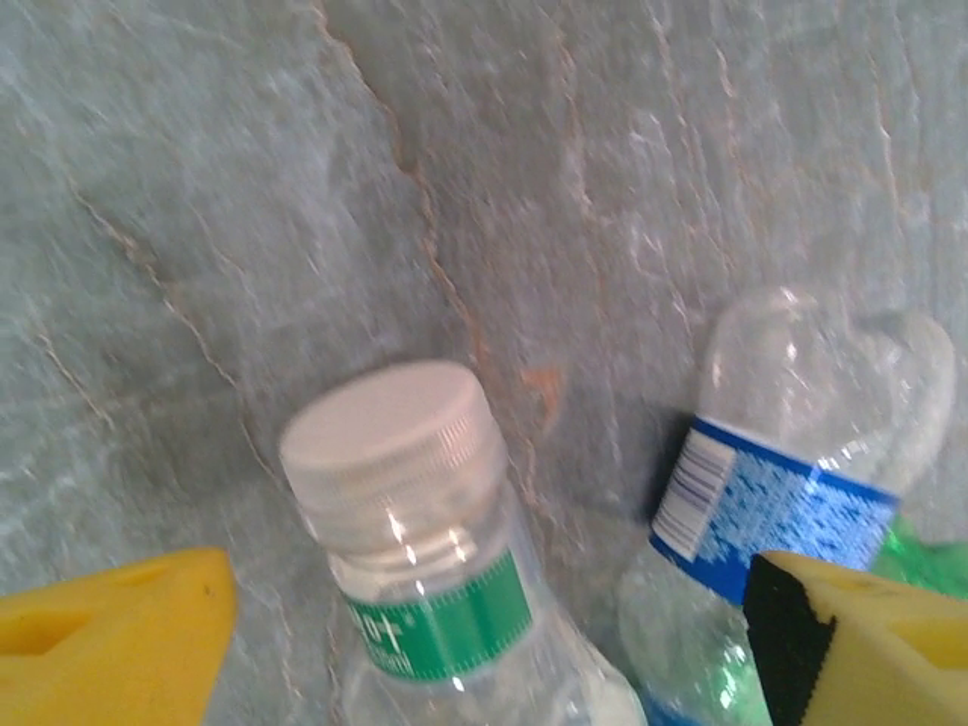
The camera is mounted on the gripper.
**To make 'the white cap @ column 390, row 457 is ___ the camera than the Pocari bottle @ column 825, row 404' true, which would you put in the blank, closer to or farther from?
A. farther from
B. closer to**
B. closer to

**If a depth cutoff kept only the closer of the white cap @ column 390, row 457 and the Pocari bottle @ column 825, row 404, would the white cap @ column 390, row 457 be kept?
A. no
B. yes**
B. yes

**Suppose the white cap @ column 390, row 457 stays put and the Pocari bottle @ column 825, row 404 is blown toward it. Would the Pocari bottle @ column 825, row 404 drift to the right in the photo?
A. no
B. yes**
A. no

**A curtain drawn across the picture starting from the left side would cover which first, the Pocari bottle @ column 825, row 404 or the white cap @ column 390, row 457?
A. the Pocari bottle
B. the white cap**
B. the white cap

